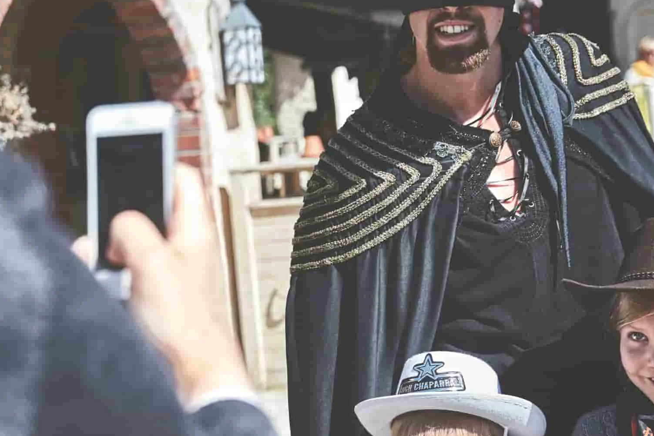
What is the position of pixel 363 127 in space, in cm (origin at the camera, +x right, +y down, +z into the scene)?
(8, -21, 343)

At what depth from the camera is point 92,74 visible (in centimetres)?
1517

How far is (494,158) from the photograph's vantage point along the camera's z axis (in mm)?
3346

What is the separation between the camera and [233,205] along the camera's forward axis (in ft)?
32.3

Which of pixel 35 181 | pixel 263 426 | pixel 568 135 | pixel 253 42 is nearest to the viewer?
pixel 35 181

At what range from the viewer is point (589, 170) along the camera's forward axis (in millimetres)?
3382

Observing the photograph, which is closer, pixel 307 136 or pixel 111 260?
pixel 111 260

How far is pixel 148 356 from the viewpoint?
2.61 ft

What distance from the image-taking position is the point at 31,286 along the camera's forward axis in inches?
29.2

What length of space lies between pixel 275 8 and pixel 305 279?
46.6 feet

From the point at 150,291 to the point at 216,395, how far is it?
0.27ft

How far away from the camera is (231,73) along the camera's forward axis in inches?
529

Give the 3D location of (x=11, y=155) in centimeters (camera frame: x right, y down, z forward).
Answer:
(-18, -4, 82)

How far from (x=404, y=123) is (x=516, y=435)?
0.86 meters

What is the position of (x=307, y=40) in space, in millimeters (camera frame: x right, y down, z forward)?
(-244, -2113, 17269)

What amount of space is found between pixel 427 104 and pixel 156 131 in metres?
2.41

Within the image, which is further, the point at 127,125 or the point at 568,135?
the point at 568,135

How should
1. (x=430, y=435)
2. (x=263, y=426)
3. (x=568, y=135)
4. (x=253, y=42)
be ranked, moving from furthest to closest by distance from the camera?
(x=253, y=42), (x=568, y=135), (x=430, y=435), (x=263, y=426)

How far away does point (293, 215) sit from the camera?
9.70 m

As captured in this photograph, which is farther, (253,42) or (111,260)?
(253,42)

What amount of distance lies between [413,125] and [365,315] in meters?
0.49

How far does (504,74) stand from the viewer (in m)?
3.47

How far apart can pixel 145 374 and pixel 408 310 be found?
7.95 feet
